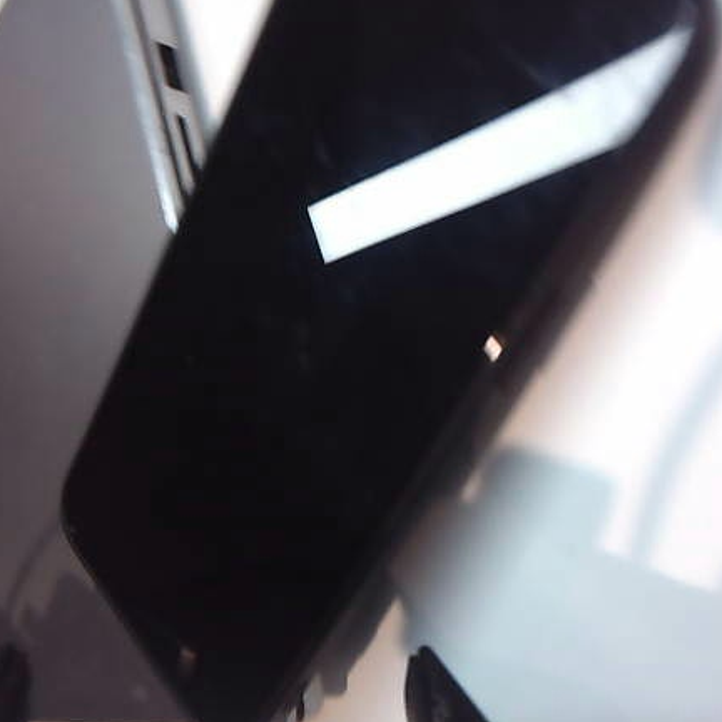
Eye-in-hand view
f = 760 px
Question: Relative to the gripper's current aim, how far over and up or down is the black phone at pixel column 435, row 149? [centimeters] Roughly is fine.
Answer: right 3; up 5

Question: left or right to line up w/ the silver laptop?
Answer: left

